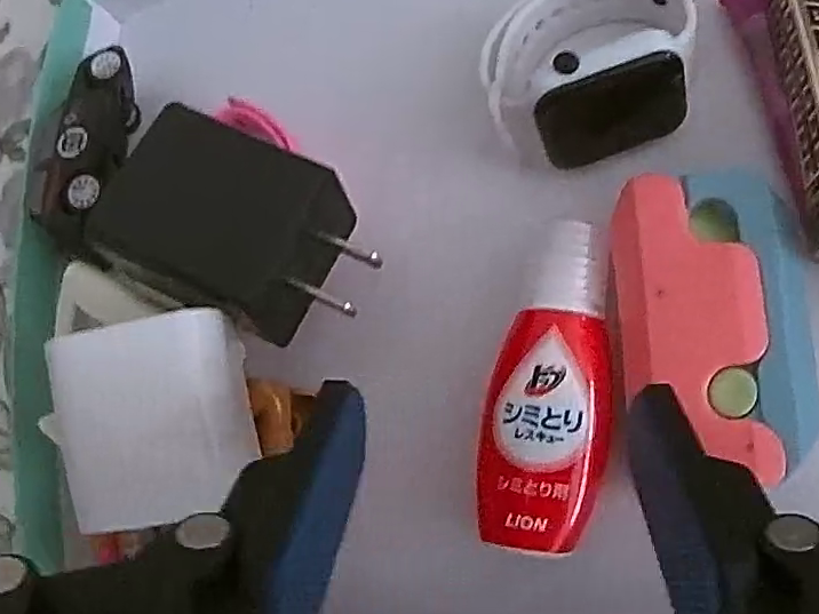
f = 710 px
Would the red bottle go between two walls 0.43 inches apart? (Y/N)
N

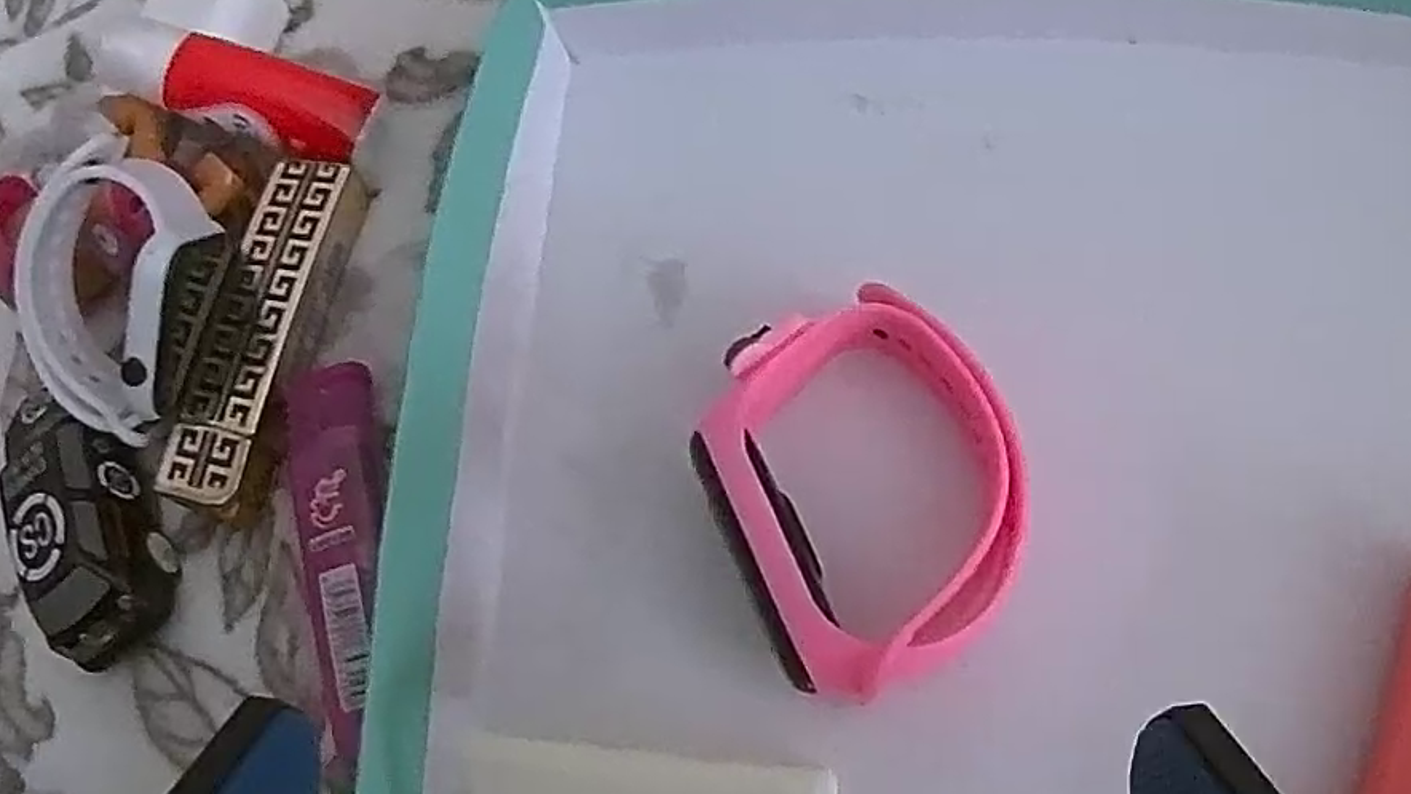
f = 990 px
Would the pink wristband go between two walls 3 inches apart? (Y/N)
Y

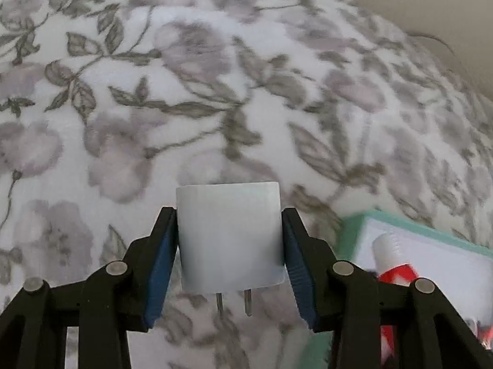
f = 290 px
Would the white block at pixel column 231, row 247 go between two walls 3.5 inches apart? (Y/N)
Y

